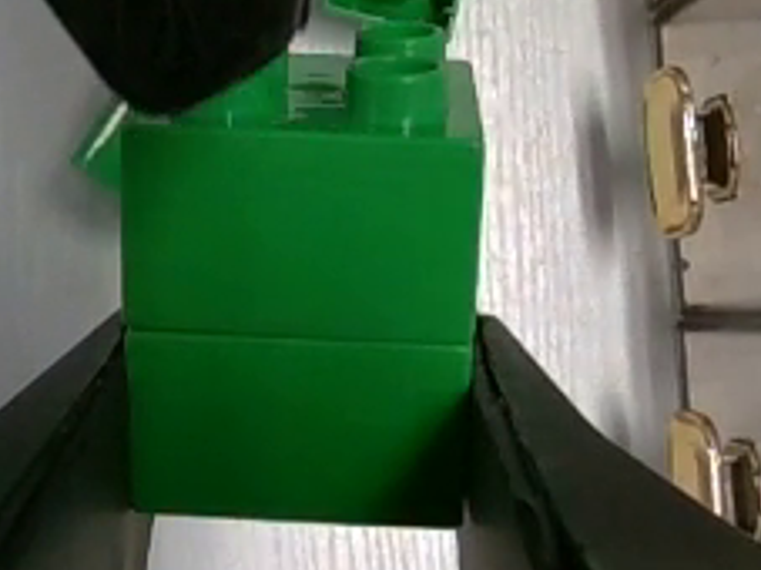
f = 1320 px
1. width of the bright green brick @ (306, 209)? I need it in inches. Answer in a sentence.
Side to side, the width of the bright green brick @ (306, 209) is about 1.2 in.
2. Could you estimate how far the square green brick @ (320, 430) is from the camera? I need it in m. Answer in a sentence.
The distance between the lens and the square green brick @ (320, 430) is 0.122 m.
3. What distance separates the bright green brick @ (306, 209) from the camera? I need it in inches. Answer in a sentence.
From the viewpoint of this photo, the bright green brick @ (306, 209) is 4.5 in away.
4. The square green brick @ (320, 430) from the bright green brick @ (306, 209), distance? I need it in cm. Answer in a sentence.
The real-world distance between the square green brick @ (320, 430) and the bright green brick @ (306, 209) is approximately 2.2 cm.
